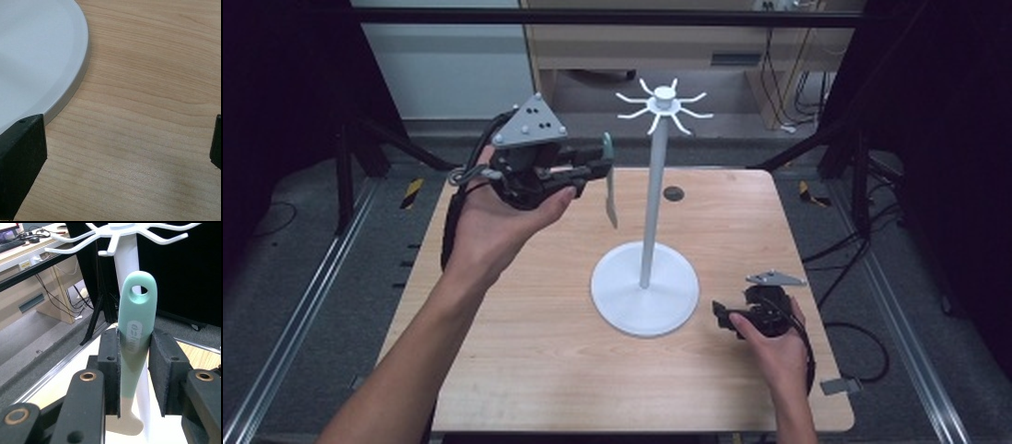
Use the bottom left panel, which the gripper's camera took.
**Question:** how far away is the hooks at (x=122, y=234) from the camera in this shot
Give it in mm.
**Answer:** Approximately 139mm.

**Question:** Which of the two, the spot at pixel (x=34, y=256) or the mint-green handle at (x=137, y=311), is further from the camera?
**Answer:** The more distant is the spot at pixel (x=34, y=256).

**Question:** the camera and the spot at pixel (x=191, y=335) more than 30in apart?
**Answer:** Yes

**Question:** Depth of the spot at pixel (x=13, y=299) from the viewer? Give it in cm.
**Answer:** Estimated at 139.0cm.

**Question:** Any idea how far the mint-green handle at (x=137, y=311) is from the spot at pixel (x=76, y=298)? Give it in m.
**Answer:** Roughly 2.040m in a straight line.

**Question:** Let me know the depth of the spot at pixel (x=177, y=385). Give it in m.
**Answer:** About 0.078m.

